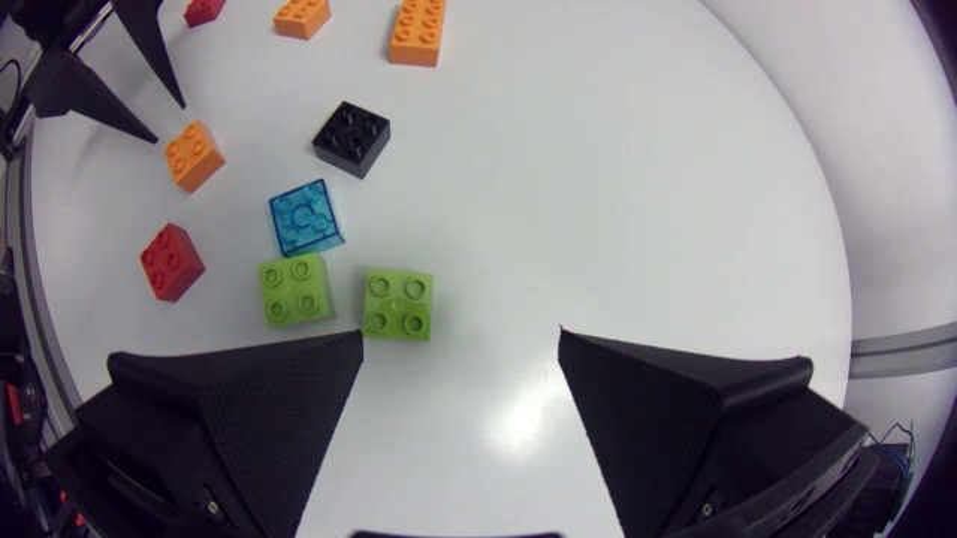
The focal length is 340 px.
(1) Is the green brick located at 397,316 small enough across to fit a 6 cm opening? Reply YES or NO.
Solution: YES
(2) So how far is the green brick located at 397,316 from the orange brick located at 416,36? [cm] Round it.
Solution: 17
